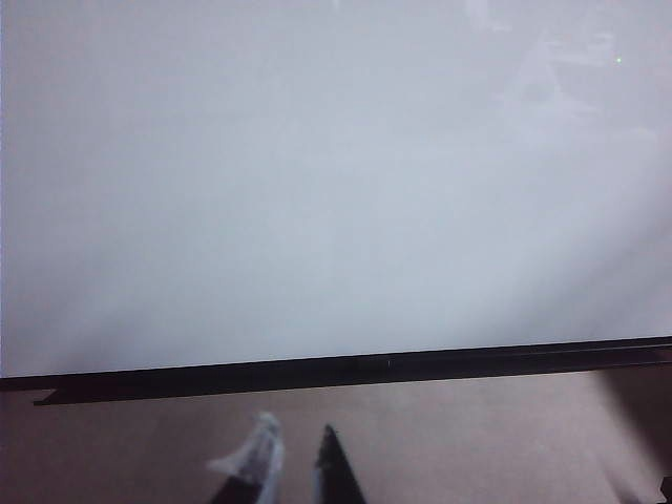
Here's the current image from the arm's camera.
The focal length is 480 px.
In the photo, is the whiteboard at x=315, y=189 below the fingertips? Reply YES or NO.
NO
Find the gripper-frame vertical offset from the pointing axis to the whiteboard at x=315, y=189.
down: 6.5cm
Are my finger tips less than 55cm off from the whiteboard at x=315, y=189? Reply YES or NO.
YES
